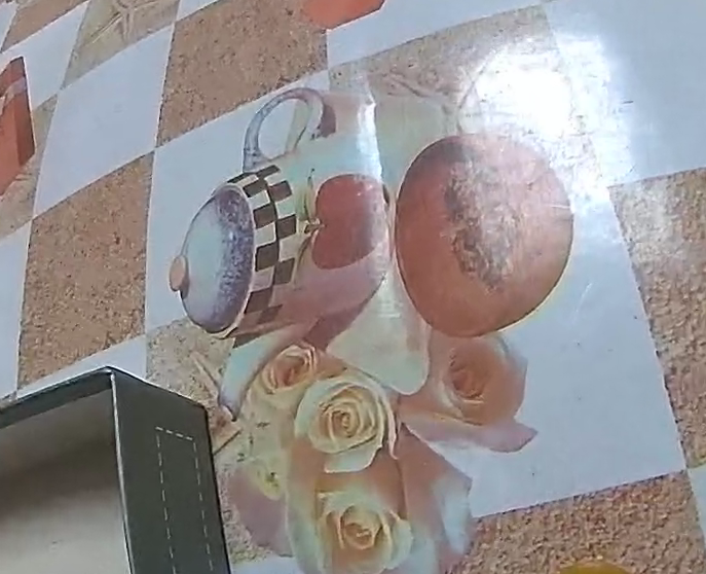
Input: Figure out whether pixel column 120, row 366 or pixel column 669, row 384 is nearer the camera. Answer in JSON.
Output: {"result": "pixel column 669, row 384"}
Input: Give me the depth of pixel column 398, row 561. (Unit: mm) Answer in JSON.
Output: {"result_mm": 123}
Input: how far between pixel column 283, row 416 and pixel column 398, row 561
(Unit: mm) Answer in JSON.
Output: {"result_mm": 43}
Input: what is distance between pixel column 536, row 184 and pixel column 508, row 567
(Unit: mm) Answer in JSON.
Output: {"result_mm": 86}
